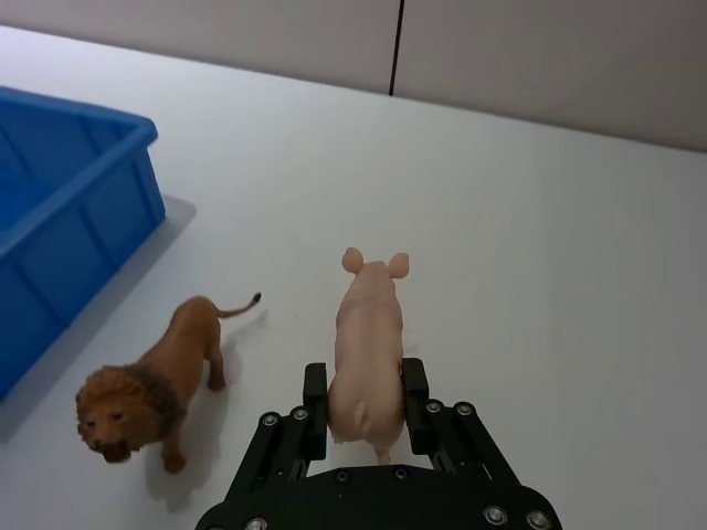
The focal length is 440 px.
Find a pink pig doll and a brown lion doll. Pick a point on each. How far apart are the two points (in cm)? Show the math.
Pink pig doll: pixel (367, 343), depth ≈ 16.9 cm
Brown lion doll: pixel (156, 381), depth ≈ 16.1 cm
Difference in the image plane ≈ 8.0 cm
Depth difference = 16.9 − 16.1 = 0.8 cm
Total distance = √(difference in the image plane² + depth difference²) = √(8.0² + 0.8²) = 8.0 cm
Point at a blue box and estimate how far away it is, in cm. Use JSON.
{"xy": [55, 221], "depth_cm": 21.5}
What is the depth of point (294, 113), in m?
0.439
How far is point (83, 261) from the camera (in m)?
0.245
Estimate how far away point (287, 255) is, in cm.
29.9
